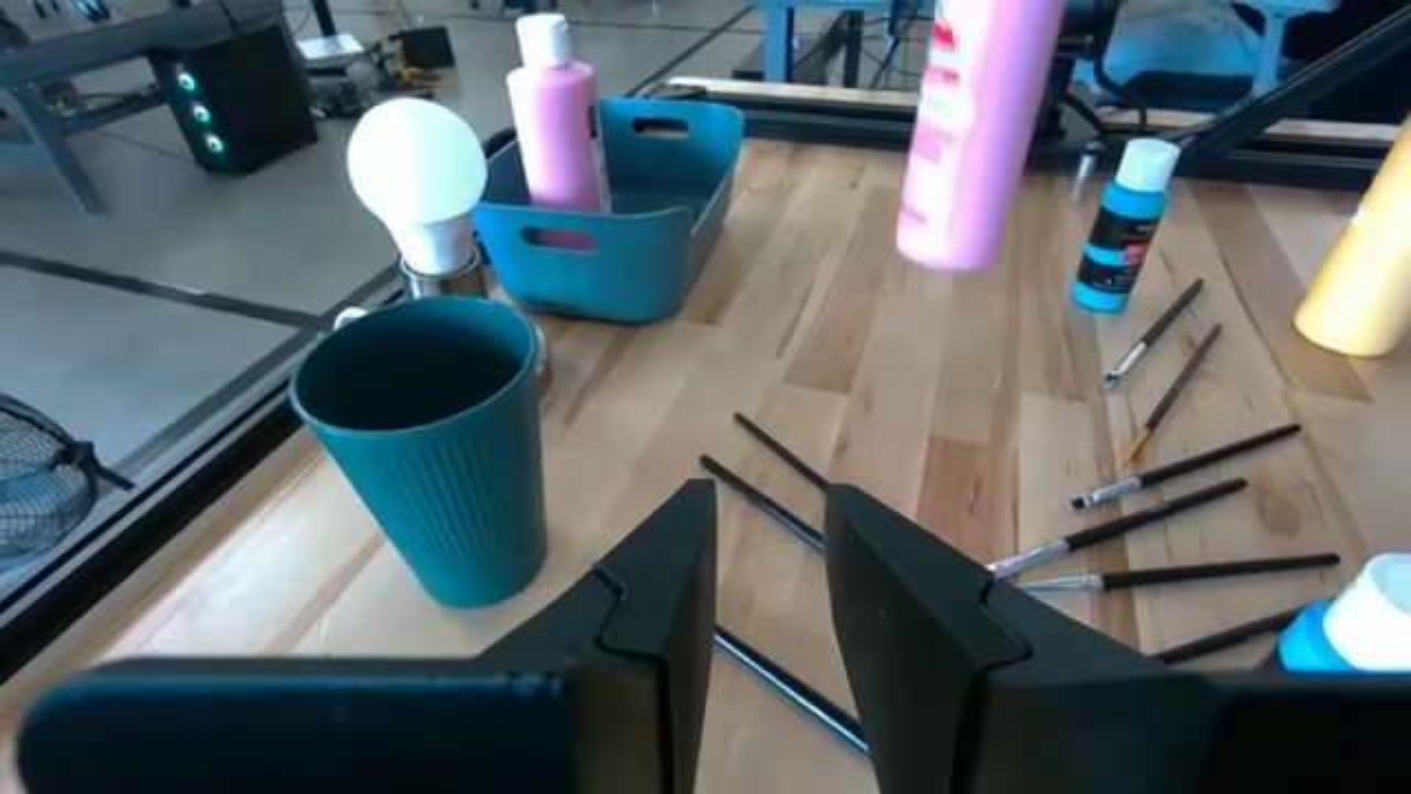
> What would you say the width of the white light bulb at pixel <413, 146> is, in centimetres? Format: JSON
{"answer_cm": 5.7}
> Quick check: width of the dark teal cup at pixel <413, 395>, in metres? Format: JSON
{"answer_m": 0.067}
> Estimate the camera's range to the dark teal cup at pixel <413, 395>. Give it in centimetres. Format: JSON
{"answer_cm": 28.5}
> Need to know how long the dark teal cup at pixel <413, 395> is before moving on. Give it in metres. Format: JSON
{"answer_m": 0.111}
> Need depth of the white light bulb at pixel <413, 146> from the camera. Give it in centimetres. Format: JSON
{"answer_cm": 30.3}
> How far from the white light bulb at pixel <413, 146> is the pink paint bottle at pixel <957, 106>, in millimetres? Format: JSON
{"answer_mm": 229}
